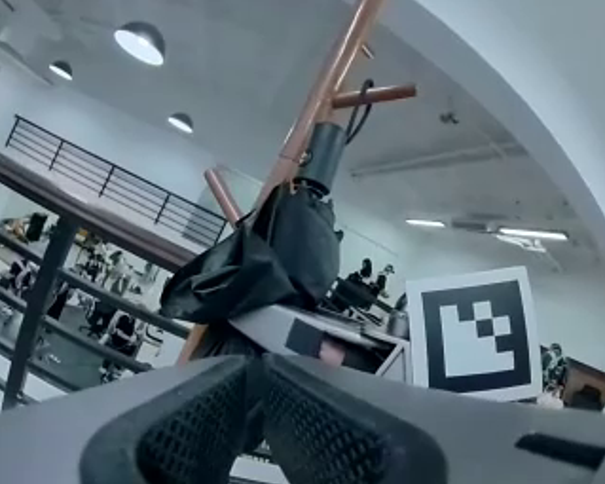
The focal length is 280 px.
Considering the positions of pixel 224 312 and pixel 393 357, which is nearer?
pixel 393 357

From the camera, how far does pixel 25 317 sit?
692 millimetres

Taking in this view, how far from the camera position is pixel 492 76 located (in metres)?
1.142

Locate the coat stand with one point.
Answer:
[365,4]

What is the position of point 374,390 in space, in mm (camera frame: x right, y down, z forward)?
(22, 44, 82)

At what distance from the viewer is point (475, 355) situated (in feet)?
0.500

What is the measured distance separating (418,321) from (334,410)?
102mm

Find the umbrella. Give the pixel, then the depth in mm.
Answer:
[264,268], 198 mm

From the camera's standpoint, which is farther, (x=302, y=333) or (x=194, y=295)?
(x=194, y=295)

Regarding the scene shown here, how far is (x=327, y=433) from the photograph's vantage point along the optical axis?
0.258 ft

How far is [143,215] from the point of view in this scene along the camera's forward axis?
5993 millimetres

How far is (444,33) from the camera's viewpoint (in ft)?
3.385

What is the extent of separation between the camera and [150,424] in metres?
0.058

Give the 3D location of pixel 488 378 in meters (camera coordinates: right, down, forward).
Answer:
(0.108, 0.079, 0.149)

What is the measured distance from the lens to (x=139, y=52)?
87.98 inches

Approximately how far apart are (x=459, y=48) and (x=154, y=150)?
626.9cm

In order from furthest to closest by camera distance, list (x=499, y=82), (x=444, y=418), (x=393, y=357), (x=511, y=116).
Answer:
1. (x=511, y=116)
2. (x=499, y=82)
3. (x=393, y=357)
4. (x=444, y=418)

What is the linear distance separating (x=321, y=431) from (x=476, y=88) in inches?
66.91

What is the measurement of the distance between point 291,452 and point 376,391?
0.148 ft
